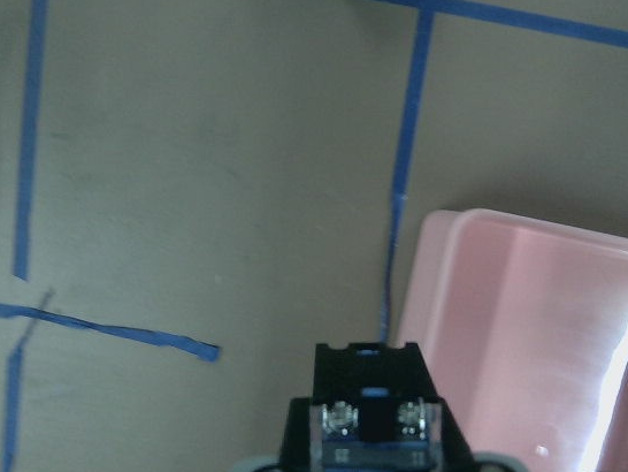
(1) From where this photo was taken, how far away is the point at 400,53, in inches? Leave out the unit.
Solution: 13
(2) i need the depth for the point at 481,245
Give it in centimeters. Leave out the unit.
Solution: 35
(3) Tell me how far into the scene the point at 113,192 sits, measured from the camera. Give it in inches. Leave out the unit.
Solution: 14
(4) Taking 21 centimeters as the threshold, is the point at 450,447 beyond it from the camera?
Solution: No.
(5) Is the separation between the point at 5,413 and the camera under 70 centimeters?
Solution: Yes.
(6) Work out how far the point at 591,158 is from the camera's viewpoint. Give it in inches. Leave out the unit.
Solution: 14
